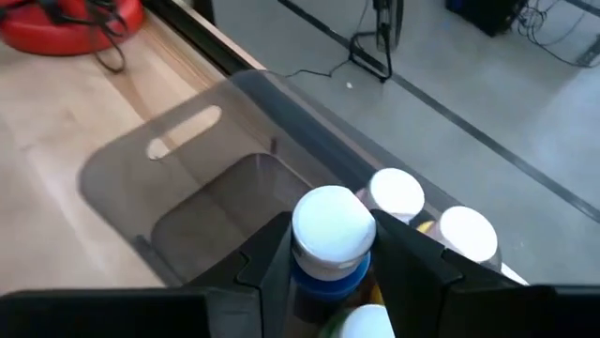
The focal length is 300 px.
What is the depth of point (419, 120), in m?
1.548
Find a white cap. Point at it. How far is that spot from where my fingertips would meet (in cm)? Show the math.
Where the fingertips would meet: pixel (336, 221), depth ≈ 10.9 cm
White cap: pixel (395, 195), depth ≈ 14.3 cm
Ahead = object depth - fingertip depth = 14.3 - 10.9 = 3.4 cm
Right of the fingertips ≈ 3.1 cm
Down from the fingertips ≈ -0.6 cm
Distance = √(ahead² + right² + down²) = √(3.4² + 3.1² + (-0.6)²) = 4.6 cm
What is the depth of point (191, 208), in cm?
23.7
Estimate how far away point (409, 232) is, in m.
0.084
